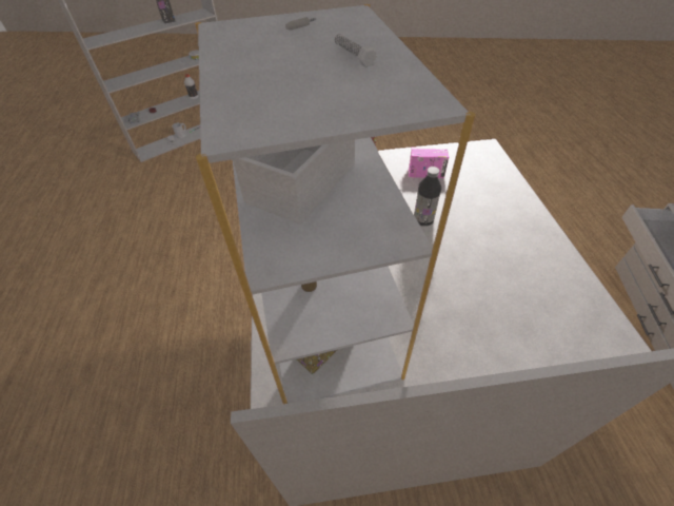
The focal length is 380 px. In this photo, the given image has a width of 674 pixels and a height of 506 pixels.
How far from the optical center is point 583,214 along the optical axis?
2.289 meters

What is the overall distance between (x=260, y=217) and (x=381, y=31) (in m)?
0.312

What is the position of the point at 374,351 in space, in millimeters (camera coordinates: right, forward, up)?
(86, 877, -226)

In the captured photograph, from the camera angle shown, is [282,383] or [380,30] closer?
[380,30]

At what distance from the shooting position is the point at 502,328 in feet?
3.011

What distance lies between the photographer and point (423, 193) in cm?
106.5

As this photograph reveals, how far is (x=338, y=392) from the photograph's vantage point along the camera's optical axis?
0.816m

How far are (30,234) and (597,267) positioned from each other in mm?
3227

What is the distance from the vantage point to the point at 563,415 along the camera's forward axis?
0.932 meters

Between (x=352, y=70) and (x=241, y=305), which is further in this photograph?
(x=241, y=305)

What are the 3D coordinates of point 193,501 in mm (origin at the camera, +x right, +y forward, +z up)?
(-514, 1369, -887)

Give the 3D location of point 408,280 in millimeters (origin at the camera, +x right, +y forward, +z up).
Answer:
(189, 1017, -74)

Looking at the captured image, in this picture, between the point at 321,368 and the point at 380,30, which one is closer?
the point at 380,30

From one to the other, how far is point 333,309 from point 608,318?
0.700 metres

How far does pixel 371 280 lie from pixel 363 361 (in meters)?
0.217

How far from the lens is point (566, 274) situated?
1.019 m

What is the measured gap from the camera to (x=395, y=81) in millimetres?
424

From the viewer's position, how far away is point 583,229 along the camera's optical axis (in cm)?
220.9

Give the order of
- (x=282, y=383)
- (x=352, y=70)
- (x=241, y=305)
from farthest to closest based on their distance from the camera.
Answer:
(x=241, y=305) → (x=282, y=383) → (x=352, y=70)

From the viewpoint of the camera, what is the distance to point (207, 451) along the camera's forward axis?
1.476 meters

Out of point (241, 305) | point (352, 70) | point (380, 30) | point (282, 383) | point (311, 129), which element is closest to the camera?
point (311, 129)

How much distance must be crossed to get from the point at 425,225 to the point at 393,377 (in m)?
0.494

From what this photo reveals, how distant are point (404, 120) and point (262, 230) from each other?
0.279 meters
